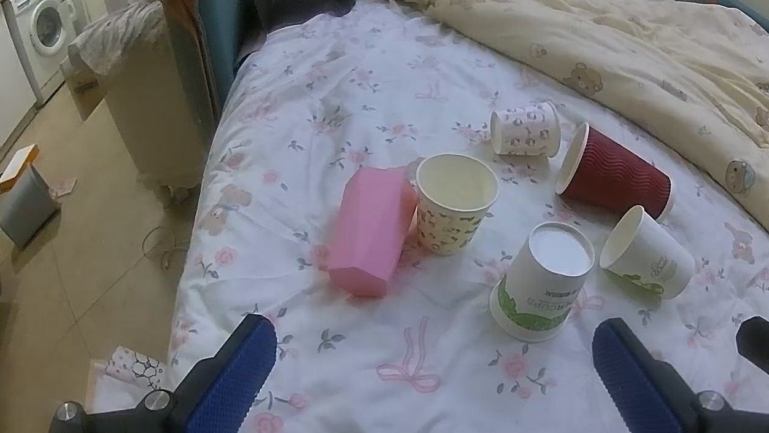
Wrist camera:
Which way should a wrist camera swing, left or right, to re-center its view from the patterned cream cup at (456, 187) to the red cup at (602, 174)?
right
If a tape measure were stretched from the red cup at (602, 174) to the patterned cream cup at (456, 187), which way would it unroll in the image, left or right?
left
